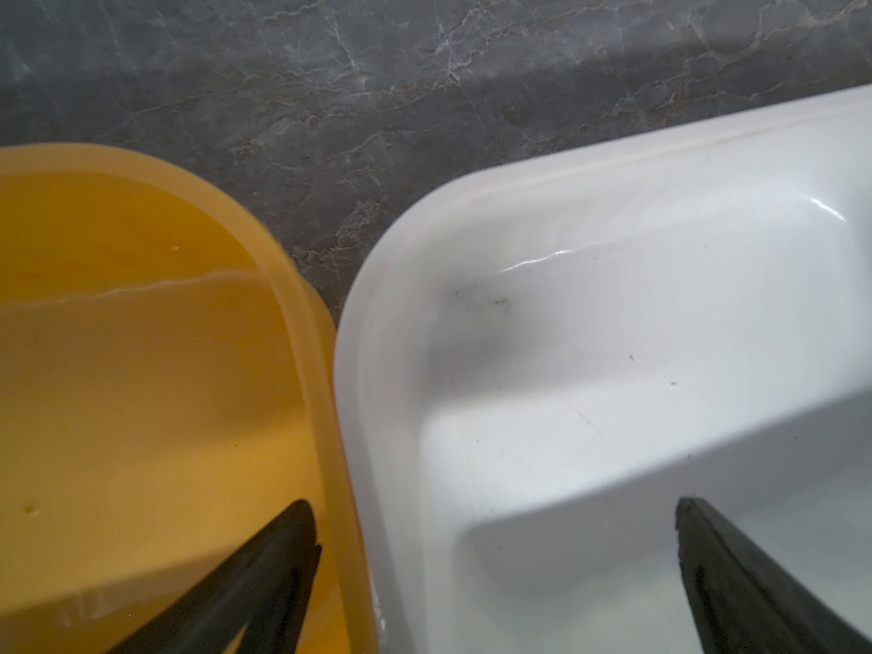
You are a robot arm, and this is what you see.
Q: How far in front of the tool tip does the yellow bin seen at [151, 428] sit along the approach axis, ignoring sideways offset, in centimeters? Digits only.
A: 3.9
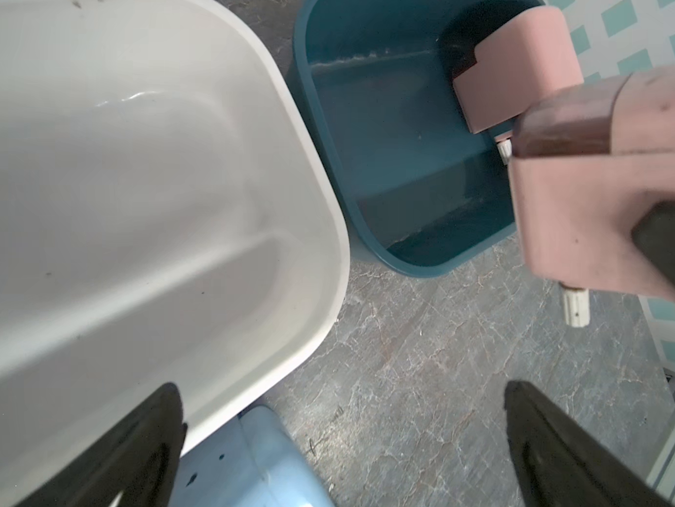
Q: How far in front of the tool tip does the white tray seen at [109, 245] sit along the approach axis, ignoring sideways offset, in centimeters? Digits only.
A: 8.0
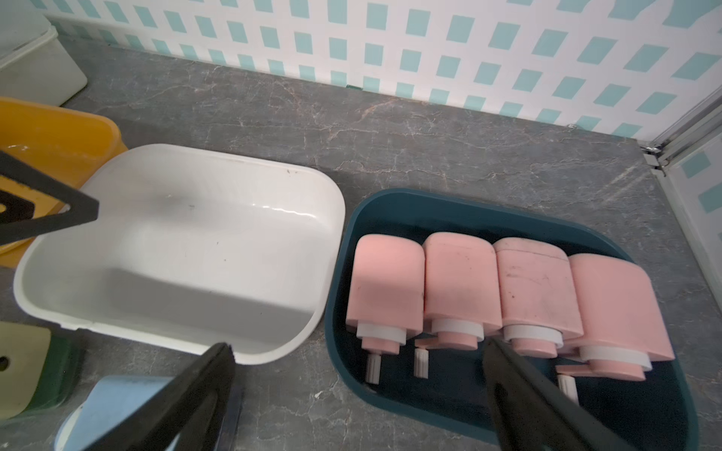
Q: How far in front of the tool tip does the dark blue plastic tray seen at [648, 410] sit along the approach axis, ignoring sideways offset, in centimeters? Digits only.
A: 4.2
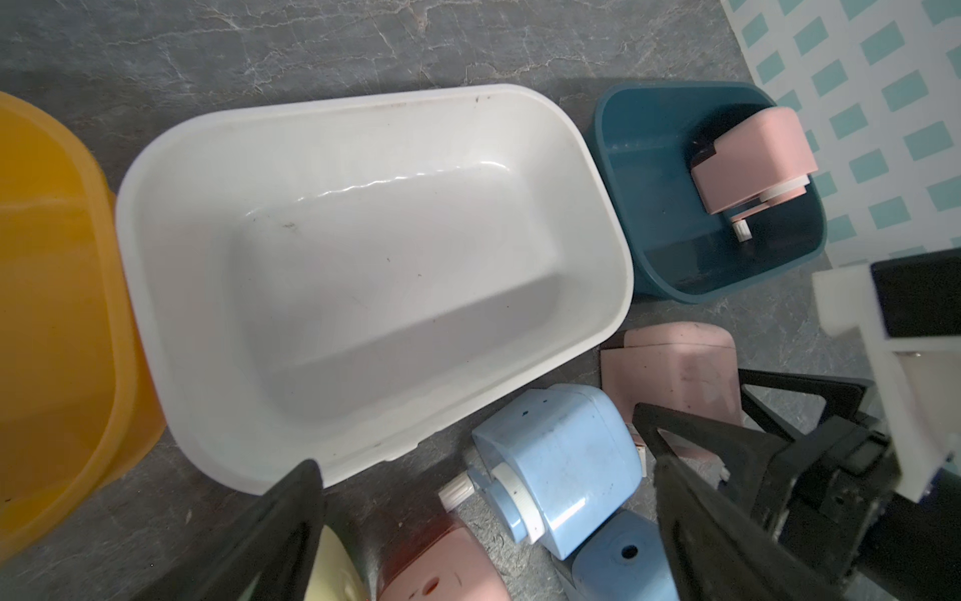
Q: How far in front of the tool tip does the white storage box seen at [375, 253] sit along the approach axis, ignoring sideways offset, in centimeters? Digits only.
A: 15.0
